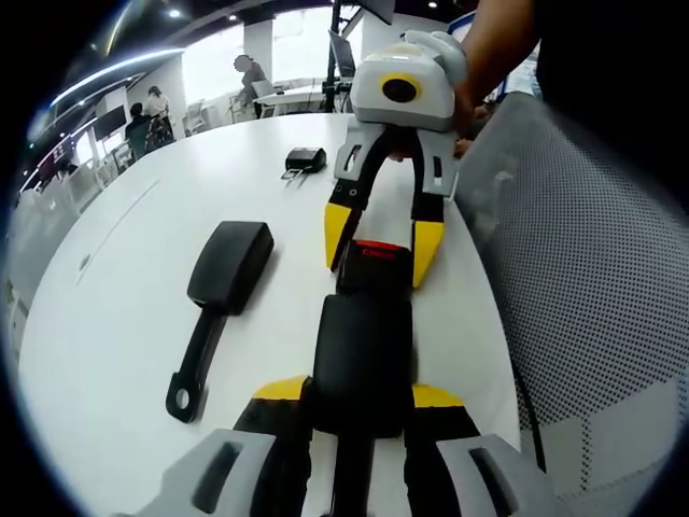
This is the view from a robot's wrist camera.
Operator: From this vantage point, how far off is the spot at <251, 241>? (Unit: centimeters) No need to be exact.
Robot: 16
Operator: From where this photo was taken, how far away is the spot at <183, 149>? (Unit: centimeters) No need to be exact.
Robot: 47
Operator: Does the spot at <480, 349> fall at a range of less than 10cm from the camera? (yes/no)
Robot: no
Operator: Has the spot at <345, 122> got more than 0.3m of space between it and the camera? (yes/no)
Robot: yes
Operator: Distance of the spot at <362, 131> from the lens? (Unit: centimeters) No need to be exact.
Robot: 16
